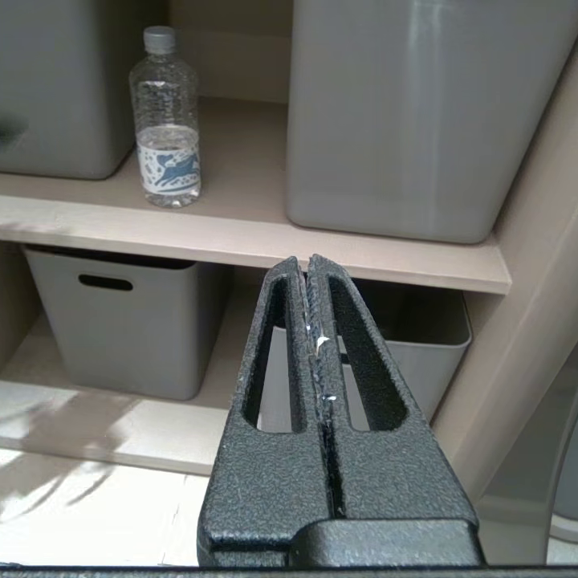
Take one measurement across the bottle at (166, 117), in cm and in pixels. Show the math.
Actual span ≈ 6.9 cm
Edges: (133, 119), (197, 116)
Span in pixels = √((197 − 133)² + (119 − 116)²) = 64 px
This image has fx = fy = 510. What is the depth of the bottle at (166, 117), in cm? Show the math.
Depth = focal length × actual span ÷ span in pixels = 510 × 6.9 ÷ 64 = 55.0 cm
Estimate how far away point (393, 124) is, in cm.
47.8
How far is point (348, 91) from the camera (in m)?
0.465
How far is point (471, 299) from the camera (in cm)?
62.9
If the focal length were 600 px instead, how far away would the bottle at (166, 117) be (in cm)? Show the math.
Depth = focal length × actual span ÷ span in pixels = 600 × 6.9 ÷ 64 = 64.7 cm
